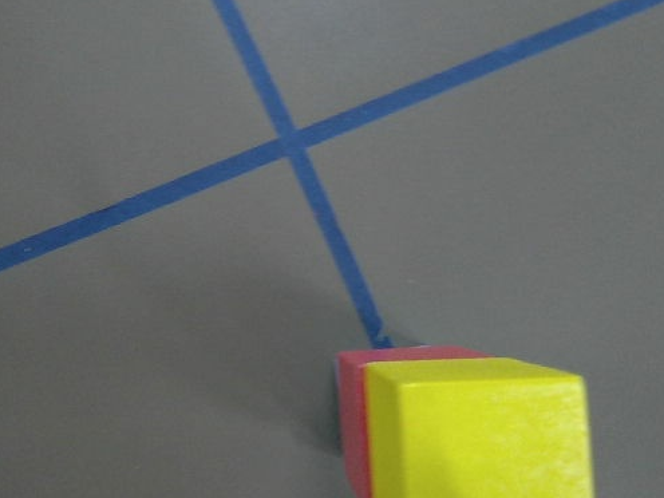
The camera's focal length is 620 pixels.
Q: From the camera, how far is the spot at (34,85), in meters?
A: 0.295 meters
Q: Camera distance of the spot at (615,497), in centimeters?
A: 31.8 centimeters
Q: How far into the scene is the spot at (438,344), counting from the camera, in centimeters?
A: 31.2 centimeters
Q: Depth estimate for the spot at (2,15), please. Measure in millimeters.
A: 296 millimeters
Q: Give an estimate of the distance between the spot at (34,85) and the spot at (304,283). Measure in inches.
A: 6.4 inches
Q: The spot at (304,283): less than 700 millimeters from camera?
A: yep
